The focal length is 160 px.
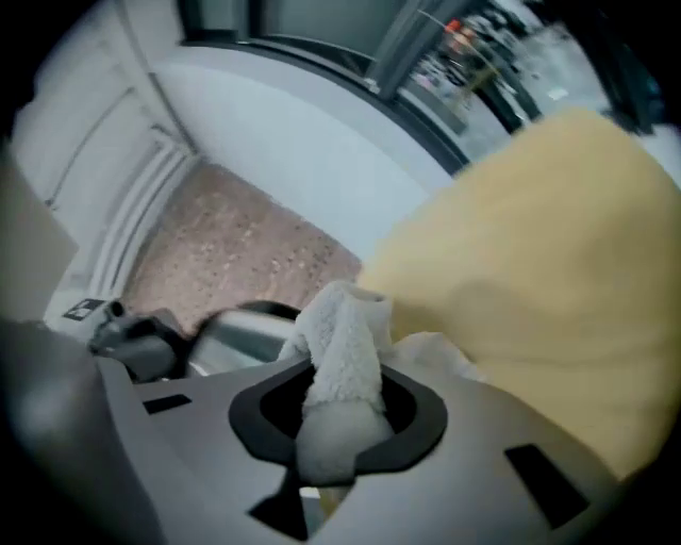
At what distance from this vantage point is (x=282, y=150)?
0.75m

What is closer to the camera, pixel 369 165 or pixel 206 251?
pixel 369 165

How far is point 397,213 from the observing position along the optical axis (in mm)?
780

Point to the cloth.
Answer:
[344, 346]

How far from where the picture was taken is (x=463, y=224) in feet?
0.69

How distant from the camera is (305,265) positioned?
4.984 ft

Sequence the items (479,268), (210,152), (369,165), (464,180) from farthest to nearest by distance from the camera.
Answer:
(210,152), (369,165), (464,180), (479,268)

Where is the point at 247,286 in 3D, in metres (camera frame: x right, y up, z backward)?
(-0.864, -0.121, -1.366)

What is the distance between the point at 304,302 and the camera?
150.8cm

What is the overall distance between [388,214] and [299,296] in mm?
1079

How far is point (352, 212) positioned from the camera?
1.00 metres

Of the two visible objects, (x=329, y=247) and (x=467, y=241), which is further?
(x=329, y=247)

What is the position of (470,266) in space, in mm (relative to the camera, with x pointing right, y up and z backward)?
(160, 9, -168)

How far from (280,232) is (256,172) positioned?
1.863 feet

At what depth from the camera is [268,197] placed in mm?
1425

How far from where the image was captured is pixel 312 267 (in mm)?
1535

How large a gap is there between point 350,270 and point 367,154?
1162 mm

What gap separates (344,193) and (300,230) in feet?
2.51
